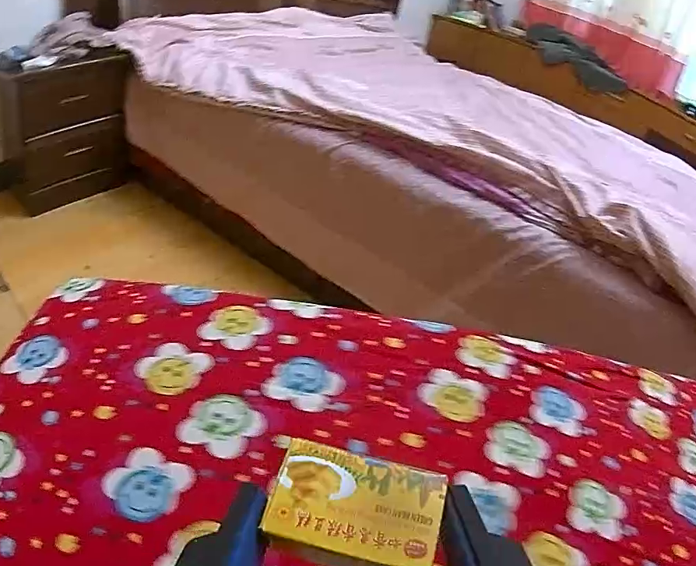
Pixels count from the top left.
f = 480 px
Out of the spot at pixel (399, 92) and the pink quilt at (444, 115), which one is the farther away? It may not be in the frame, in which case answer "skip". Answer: the spot at pixel (399, 92)
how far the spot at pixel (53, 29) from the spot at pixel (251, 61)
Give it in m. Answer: 0.80 m
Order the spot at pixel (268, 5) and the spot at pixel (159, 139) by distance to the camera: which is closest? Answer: the spot at pixel (159, 139)
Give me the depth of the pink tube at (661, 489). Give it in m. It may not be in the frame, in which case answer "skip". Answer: skip
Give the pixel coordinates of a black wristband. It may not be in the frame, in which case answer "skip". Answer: skip
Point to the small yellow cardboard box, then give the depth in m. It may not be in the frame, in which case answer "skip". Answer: (358, 511), 0.10 m
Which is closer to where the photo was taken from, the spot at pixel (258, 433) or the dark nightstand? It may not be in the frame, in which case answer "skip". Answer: the spot at pixel (258, 433)
